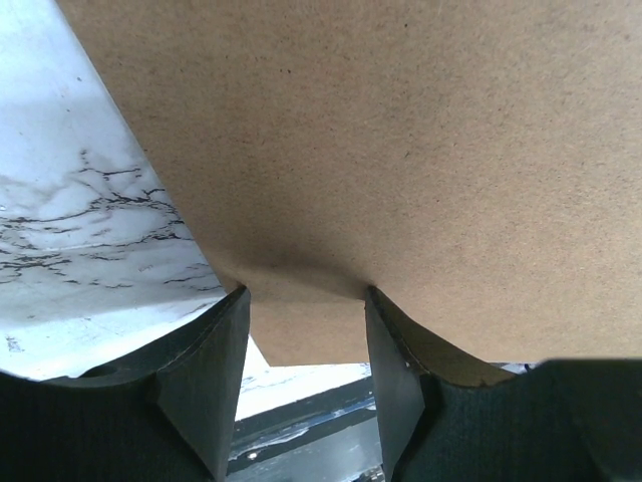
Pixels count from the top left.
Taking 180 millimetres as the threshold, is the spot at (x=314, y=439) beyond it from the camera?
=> yes
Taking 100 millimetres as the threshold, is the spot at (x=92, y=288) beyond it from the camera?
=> yes
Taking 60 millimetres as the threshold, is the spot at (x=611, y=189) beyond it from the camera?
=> yes
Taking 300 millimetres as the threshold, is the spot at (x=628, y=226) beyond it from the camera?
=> no
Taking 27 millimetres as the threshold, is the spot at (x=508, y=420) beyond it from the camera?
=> yes
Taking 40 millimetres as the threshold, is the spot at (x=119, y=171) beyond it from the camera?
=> yes
